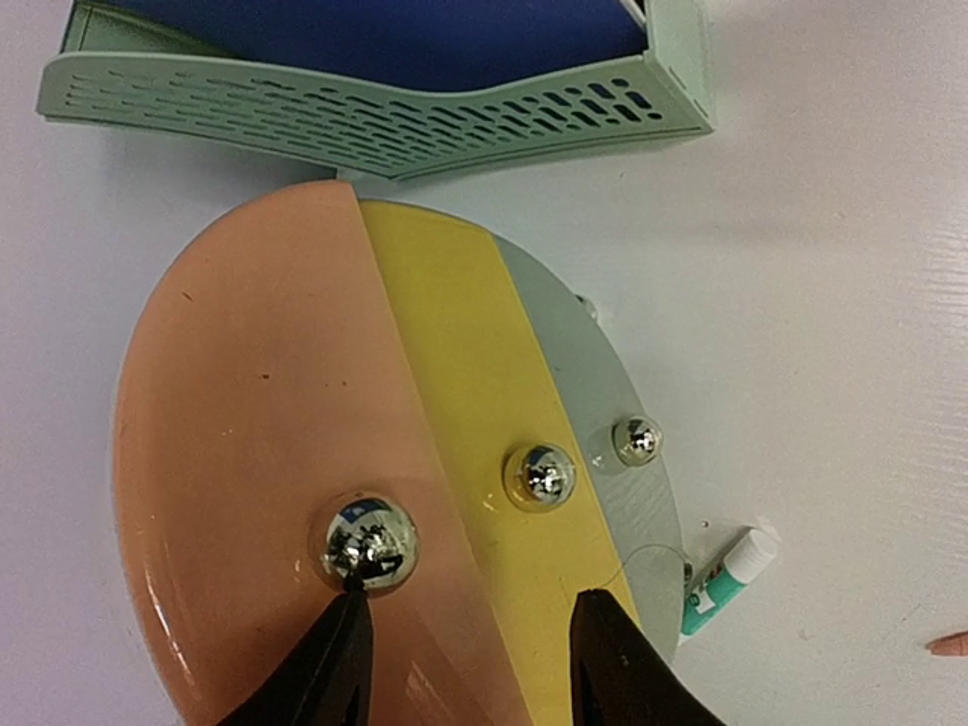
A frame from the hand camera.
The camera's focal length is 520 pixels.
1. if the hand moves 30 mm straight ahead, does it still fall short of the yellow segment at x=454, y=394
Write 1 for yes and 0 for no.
1
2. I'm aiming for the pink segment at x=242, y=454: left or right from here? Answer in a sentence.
Measured against the claw, the pink segment at x=242, y=454 lies left.
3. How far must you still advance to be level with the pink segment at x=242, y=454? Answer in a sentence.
The along-axis distance from the fingertips to the pink segment at x=242, y=454 works out to 0.8 in.
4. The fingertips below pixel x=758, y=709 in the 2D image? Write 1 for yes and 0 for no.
0.
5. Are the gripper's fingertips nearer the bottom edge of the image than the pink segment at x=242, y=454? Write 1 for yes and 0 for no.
1.
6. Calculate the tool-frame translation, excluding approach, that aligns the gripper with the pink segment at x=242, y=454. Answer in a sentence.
To center the pink segment at x=242, y=454 on the tool axis, the gripper moves 1.9 in to the left and 1.0 in up.
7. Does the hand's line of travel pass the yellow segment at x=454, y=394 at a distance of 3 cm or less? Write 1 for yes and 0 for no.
1
